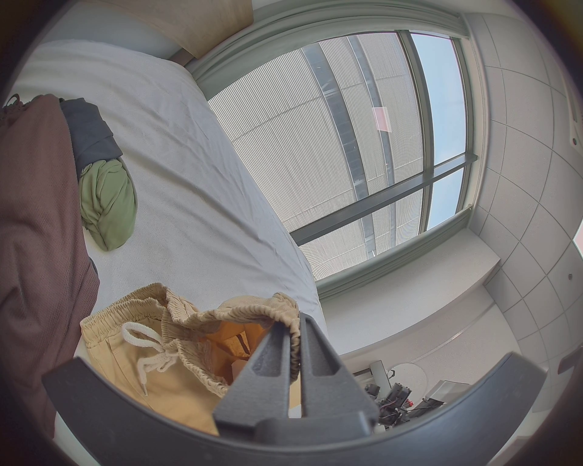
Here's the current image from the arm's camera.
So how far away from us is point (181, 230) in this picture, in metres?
Roughly 0.291 metres.
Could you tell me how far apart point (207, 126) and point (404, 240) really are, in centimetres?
About 231.7 centimetres apart.
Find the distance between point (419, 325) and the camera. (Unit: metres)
The camera is 1.504 metres from point (419, 325).
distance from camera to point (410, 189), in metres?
It's 1.297 metres away.
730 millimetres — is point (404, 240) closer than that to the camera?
No.
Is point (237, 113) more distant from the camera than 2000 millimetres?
No.
